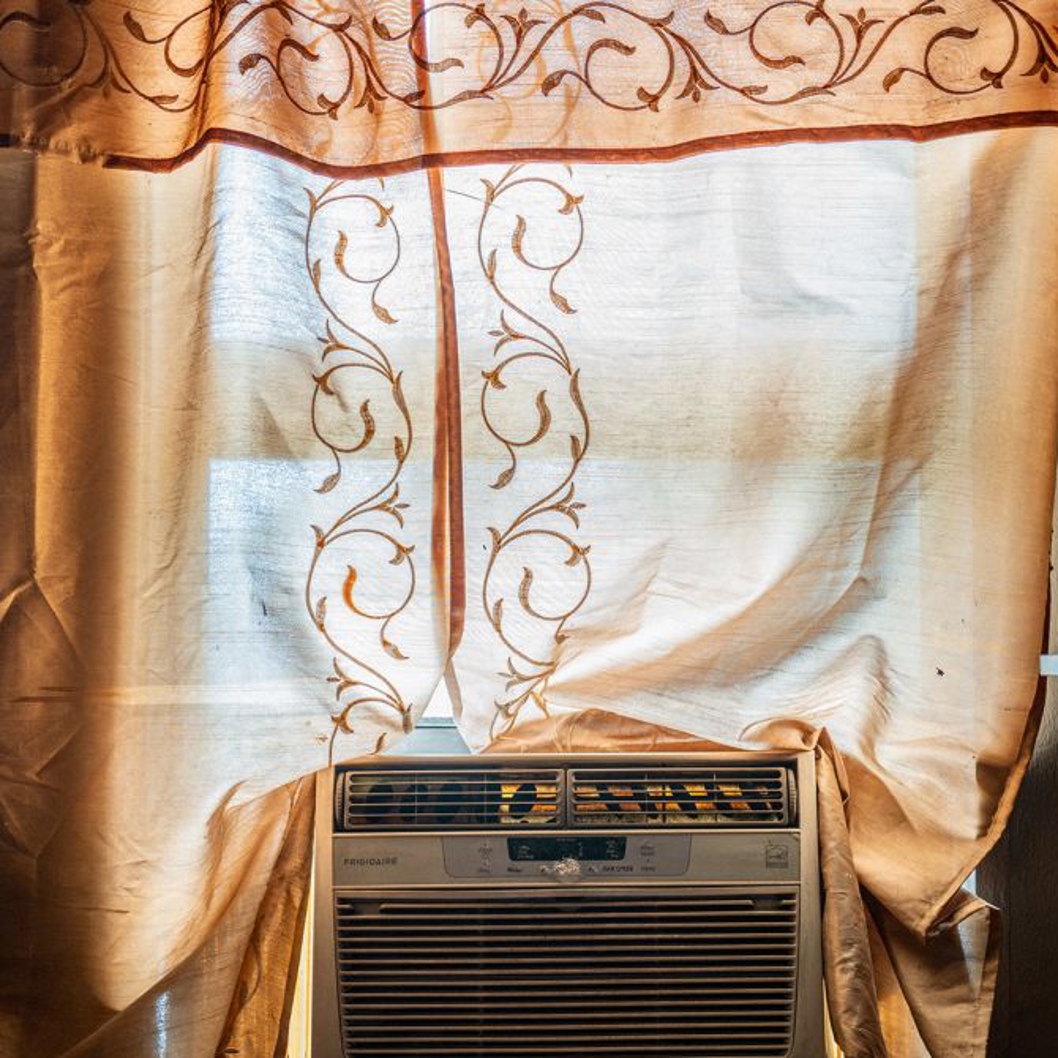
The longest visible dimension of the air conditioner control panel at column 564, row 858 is 45 cm.
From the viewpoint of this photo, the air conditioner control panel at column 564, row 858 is 153 cm away.
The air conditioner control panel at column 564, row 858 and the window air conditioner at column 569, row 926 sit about 7 cm from each other.
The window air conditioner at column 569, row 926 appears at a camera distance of 154 cm.
